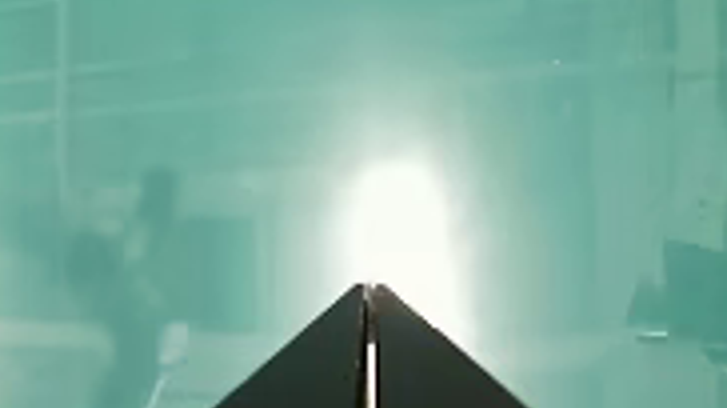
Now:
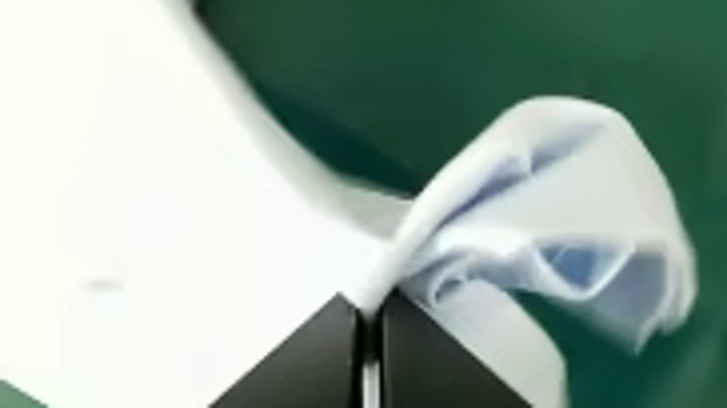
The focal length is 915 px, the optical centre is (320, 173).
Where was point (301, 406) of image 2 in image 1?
on the gripper
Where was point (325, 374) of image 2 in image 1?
on the gripper
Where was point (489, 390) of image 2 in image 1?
on the gripper
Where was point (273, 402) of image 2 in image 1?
on the gripper
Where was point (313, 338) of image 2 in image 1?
on the gripper
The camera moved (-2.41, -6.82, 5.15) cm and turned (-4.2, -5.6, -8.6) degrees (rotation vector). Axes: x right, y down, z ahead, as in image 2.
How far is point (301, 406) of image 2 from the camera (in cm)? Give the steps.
In image 1: it moves with the camera, so can't triangulate
Estimated depth ≈ 11.7 cm
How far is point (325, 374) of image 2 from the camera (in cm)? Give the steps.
In image 1: it moves with the camera, so can't triangulate
Estimated depth ≈ 12.7 cm
